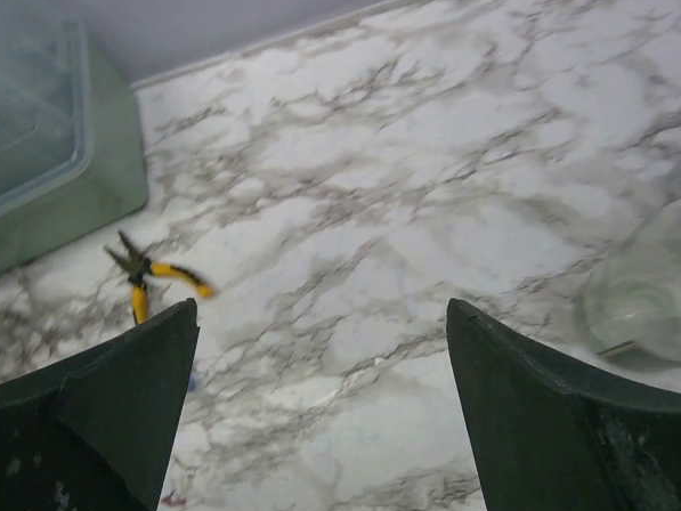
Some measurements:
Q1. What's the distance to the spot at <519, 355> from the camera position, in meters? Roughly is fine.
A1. 0.09m

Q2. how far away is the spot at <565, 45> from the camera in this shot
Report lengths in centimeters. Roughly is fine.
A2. 44cm

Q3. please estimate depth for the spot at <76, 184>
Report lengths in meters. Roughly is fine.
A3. 0.43m

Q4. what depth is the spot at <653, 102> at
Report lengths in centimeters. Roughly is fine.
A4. 40cm

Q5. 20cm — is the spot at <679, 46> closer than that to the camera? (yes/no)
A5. no

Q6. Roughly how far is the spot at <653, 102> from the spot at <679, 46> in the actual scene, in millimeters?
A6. 63mm

